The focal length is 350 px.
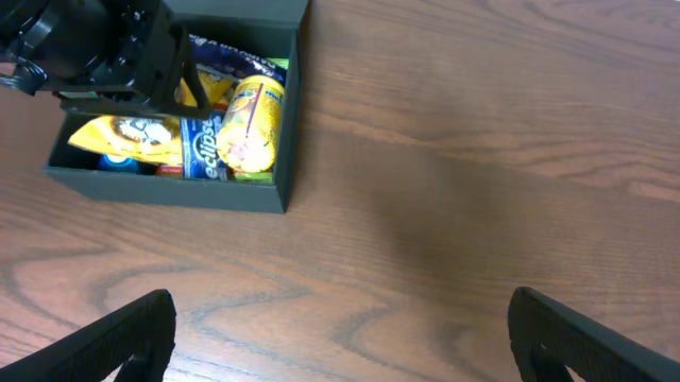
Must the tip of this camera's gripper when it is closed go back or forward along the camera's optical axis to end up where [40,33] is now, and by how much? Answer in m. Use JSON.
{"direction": "forward", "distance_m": 0.078}

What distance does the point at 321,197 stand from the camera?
1.214 ft

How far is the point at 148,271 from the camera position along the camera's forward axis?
333 millimetres

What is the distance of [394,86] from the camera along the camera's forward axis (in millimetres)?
428

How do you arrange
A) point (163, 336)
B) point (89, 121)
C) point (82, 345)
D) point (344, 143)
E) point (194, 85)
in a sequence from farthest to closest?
point (344, 143)
point (89, 121)
point (194, 85)
point (163, 336)
point (82, 345)

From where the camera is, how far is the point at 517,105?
0.428 metres

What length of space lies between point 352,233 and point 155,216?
203mm

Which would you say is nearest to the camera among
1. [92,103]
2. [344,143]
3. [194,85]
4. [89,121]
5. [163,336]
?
[163,336]

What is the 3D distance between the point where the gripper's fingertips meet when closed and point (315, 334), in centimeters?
24.7

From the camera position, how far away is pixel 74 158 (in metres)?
0.322

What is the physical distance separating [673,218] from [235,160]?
0.476 m

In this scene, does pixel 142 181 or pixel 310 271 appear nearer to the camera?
pixel 142 181

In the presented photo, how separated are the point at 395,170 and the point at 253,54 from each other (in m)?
0.212

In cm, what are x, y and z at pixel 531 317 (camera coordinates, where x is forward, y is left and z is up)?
(8.4, -4.8, -3.1)

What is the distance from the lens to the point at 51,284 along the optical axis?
0.324 meters

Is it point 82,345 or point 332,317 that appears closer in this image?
point 82,345

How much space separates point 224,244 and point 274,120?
13.4 centimetres

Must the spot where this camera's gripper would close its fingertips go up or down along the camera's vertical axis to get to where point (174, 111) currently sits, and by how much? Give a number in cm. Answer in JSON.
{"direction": "up", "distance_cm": 9.0}

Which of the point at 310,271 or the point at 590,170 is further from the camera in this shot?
the point at 590,170

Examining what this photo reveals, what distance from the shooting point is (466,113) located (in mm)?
419

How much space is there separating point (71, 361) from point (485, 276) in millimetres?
353

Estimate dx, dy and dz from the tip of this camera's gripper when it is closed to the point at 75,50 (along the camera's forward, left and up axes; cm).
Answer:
(9.4, 14.4, 11.2)

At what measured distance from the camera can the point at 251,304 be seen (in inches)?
12.86

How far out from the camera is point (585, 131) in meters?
0.419

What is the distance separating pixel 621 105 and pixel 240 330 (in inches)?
20.65

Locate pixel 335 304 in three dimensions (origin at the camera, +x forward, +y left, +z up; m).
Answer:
(0.330, 0.002, -0.110)

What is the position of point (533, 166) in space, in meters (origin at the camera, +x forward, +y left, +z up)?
(0.397, -0.229, 0.027)
